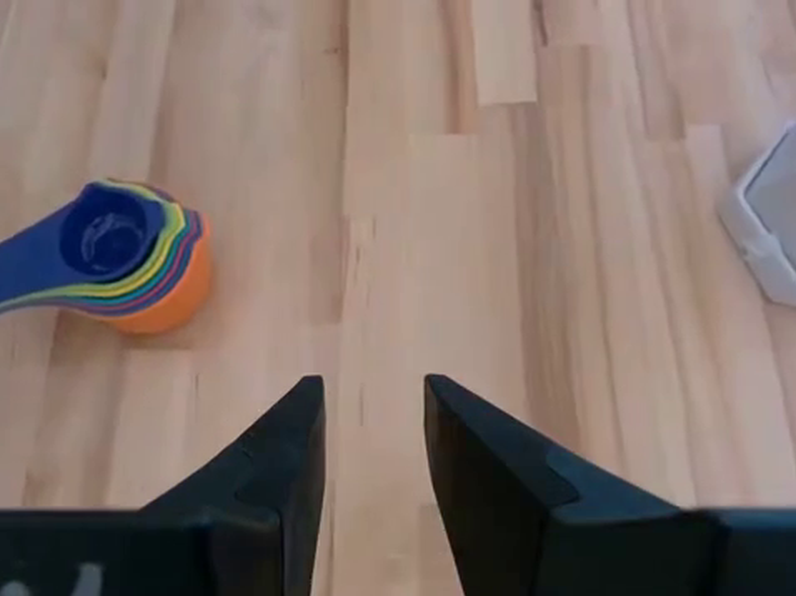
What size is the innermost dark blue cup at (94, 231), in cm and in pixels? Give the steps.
Physical size ≈ 4.6 cm
Edge pixels: (62, 231), (147, 231)
Size in pixels = 147 − 62 = 85 px
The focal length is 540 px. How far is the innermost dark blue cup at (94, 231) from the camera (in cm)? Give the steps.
Depth = focal length × physical size / size in pixels = 540 × 4.6 / 85 = 29.2 cm
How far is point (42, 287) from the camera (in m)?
0.281
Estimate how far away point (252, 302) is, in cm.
34.7
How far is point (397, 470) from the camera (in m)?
0.311
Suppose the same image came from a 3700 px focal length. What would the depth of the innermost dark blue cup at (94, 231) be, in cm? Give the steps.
Depth = focal length × physical size / size in pixels = 3700 × 4.6 / 85 = 200.2 cm
